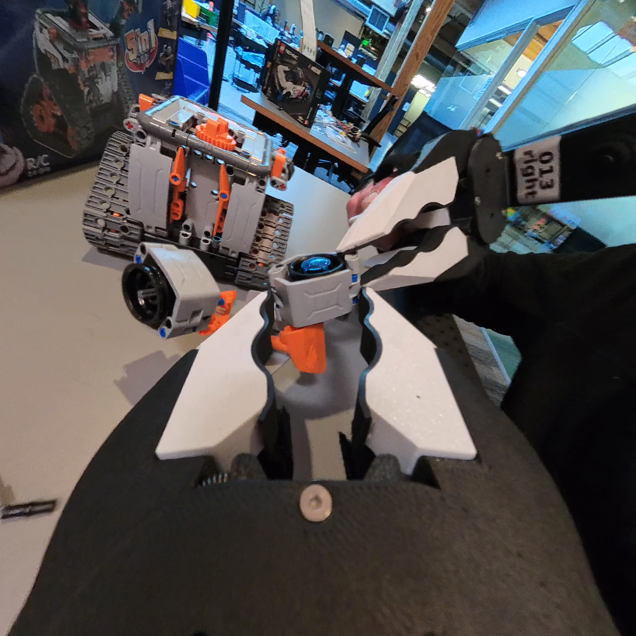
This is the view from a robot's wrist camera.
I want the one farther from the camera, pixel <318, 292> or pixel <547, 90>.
pixel <547, 90>
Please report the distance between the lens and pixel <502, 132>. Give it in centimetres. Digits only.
337.9
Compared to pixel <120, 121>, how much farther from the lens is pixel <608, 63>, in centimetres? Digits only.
250.7
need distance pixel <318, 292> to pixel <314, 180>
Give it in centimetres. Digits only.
55.4
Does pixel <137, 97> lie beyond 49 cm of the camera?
no
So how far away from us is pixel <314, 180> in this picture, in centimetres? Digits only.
60.0
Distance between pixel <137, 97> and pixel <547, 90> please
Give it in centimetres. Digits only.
466.5
